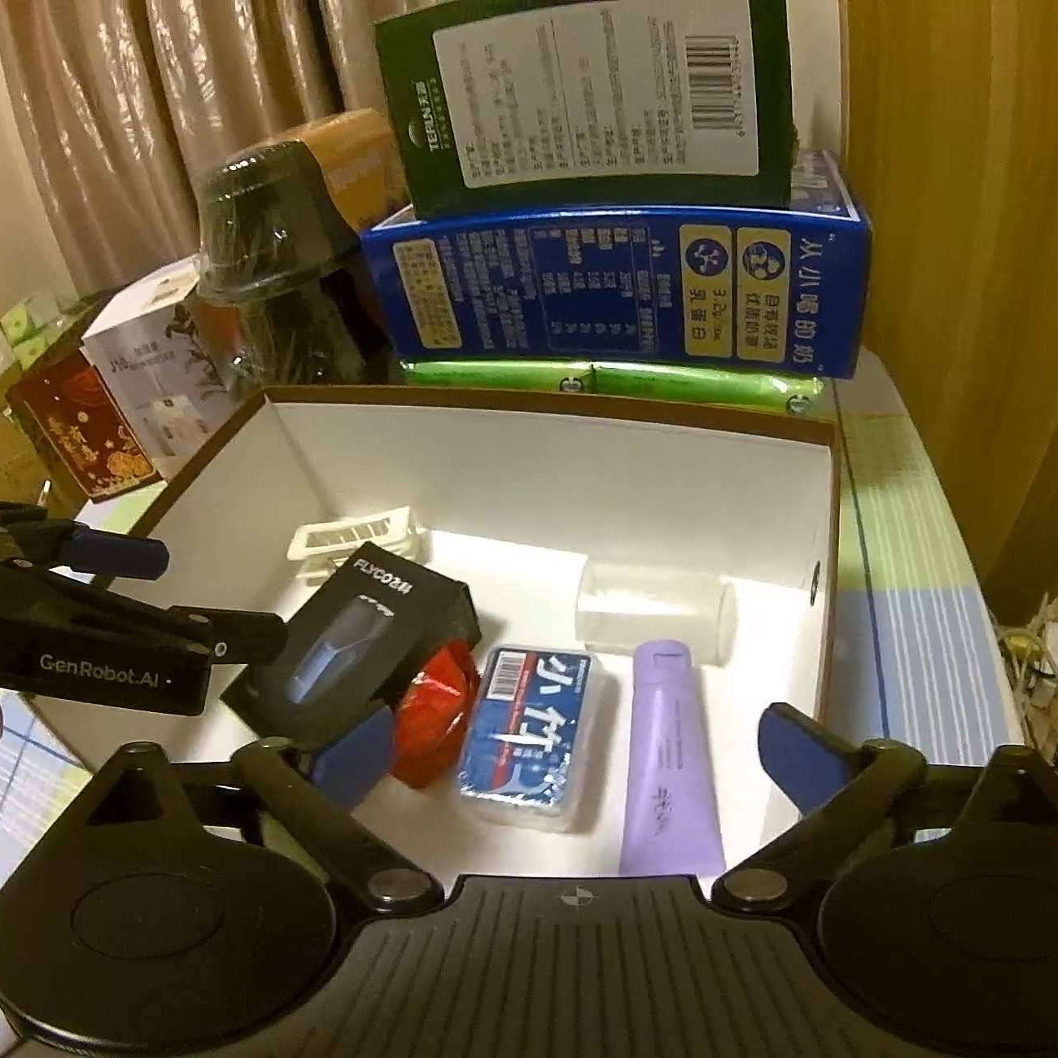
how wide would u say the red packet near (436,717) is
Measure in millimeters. approx. 33 millimeters
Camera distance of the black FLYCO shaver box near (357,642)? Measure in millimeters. approx. 288 millimeters
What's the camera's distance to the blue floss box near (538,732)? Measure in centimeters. approx. 26.1 centimeters
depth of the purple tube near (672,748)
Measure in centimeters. approx. 25.9 centimeters
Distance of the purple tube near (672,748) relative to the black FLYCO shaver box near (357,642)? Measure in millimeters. approx. 160 millimeters
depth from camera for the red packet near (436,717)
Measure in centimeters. approx. 26.5 centimeters
